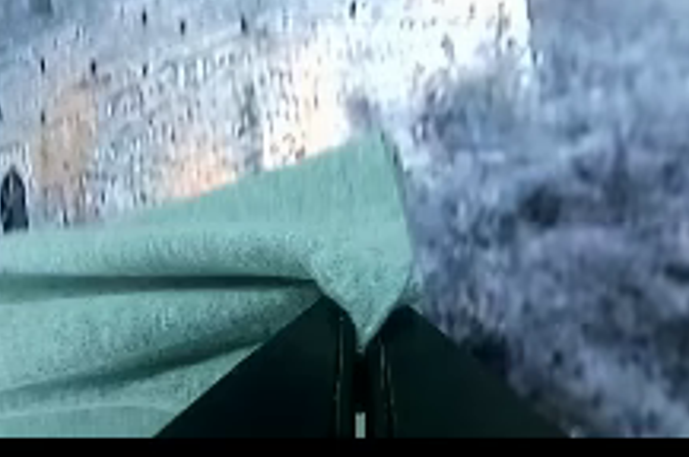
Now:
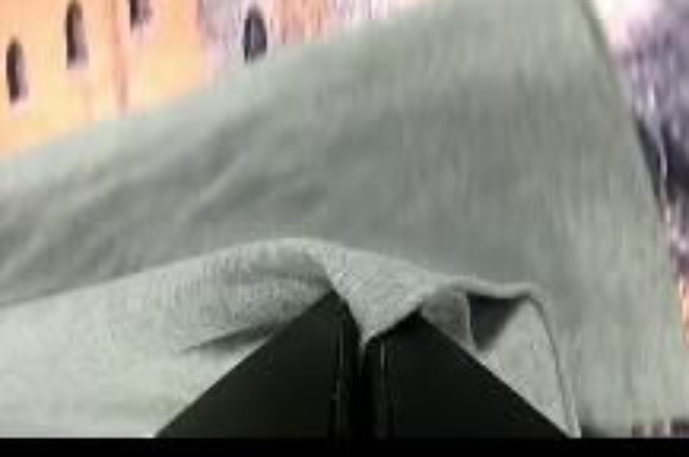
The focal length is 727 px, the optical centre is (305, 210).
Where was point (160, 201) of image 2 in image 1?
out of view
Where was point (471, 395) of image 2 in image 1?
on the gripper
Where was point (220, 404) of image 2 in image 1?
on the gripper
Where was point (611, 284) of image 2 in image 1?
out of view
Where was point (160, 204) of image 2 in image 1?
out of view
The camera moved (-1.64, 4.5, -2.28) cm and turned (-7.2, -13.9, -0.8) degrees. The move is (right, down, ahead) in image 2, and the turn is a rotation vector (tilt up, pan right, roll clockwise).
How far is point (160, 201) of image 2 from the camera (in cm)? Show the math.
Match in image 1: out of view, so can't triangulate
Depth by eye ~ 30.9 cm
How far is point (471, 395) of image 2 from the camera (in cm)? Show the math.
Match in image 1: it moves with the camera, so can't triangulate
Depth by eye ~ 11.5 cm
